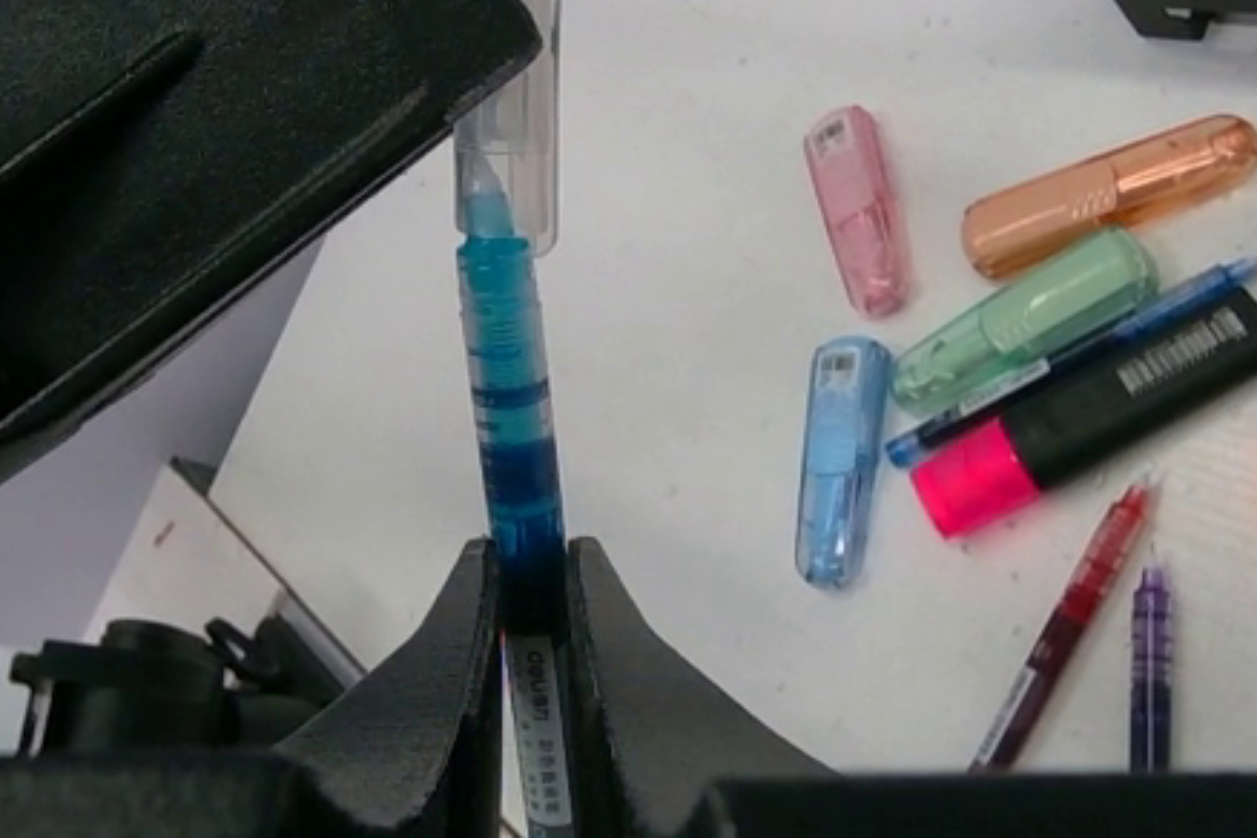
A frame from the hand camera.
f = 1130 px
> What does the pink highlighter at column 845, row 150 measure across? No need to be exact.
26 millimetres
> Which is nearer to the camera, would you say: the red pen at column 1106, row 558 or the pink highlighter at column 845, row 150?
the red pen
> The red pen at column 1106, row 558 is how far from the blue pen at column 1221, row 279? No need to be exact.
83 millimetres
